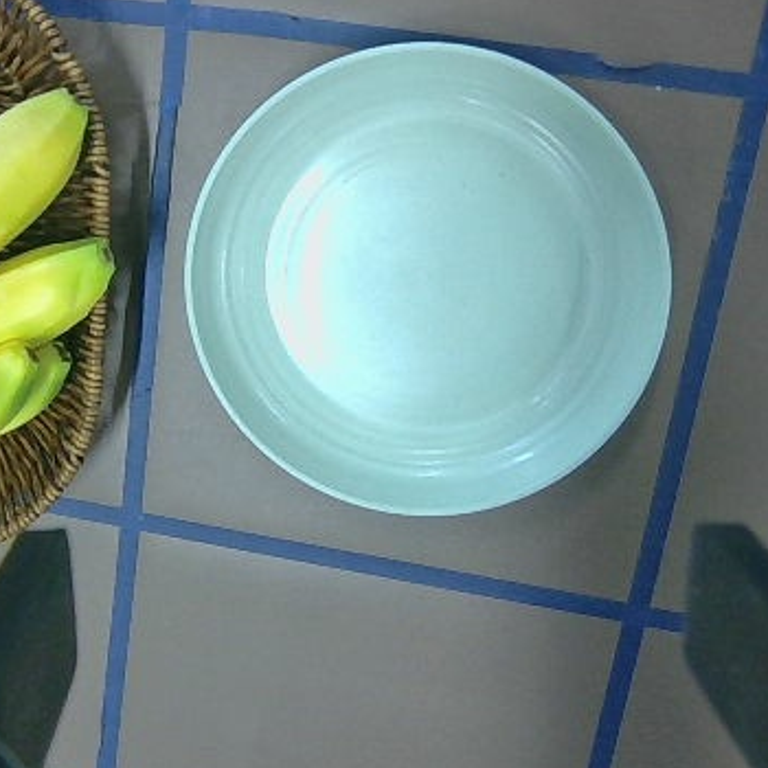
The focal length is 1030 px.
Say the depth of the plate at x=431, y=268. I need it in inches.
17.1
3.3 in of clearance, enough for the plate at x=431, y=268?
Nope.
